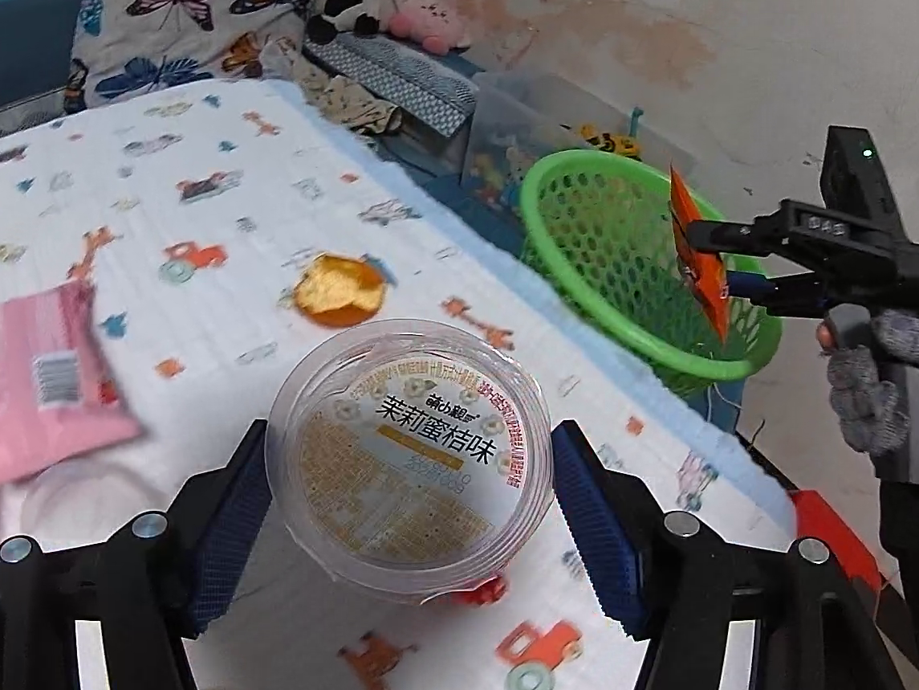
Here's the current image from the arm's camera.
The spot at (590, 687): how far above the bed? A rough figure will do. 0 inches
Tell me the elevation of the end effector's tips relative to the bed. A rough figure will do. 4 inches
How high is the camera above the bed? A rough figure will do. 8 inches
